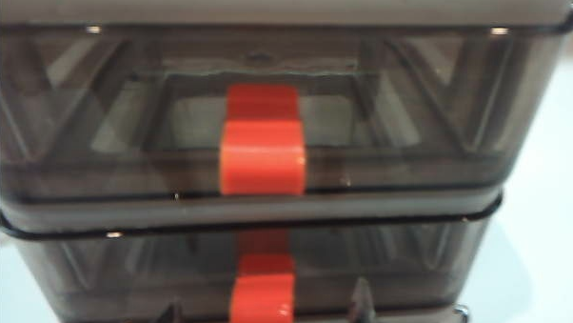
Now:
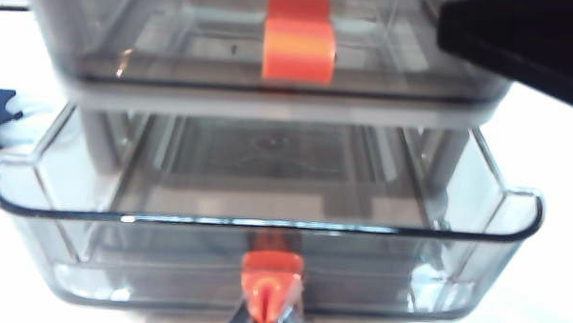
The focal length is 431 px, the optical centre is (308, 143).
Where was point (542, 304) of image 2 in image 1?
out of view
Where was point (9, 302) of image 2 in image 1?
out of view
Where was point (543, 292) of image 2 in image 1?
out of view
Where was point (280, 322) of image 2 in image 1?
on the gripper
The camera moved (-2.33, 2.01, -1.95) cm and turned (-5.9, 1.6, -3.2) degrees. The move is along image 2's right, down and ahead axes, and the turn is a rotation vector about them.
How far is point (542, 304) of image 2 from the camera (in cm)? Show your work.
In image 1: out of view, so can't triangulate
Depth ≈ 19.8 cm
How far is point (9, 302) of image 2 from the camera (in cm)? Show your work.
In image 1: out of view, so can't triangulate
Depth ≈ 17.4 cm
